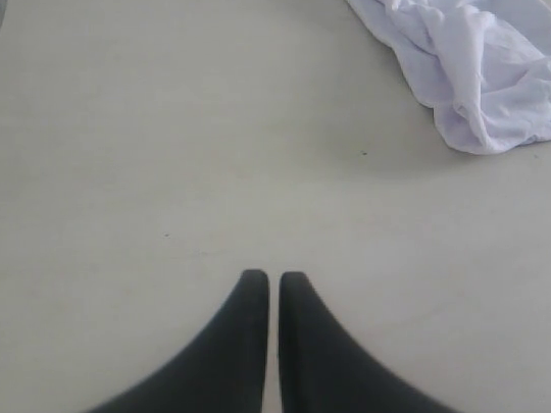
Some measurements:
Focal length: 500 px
> Is the point at [441, 221] less than 20 centimeters away from where the picture was taken?
No.
> So how far away from us is the point at [517, 321] in this picture (centimeters)?
33.7 centimeters.
> please estimate depth for the point at [8, 32]
(Unit: centimeters)
42.4 centimeters.
> Between the point at [517, 321] and the point at [400, 107], how far is it (centimeters)?
21.0 centimeters.
